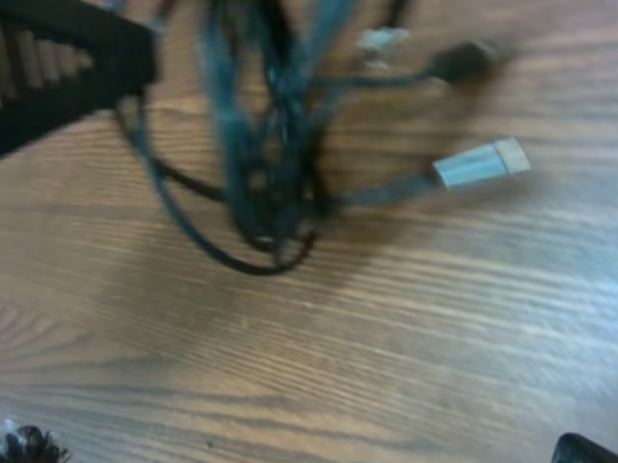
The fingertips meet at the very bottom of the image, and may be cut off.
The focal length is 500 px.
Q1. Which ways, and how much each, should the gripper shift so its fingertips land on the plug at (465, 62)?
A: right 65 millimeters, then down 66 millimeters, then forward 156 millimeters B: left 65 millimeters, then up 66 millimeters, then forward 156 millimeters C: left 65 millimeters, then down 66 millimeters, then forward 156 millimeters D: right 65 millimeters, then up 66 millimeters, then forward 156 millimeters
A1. D: right 65 millimeters, then up 66 millimeters, then forward 156 millimeters

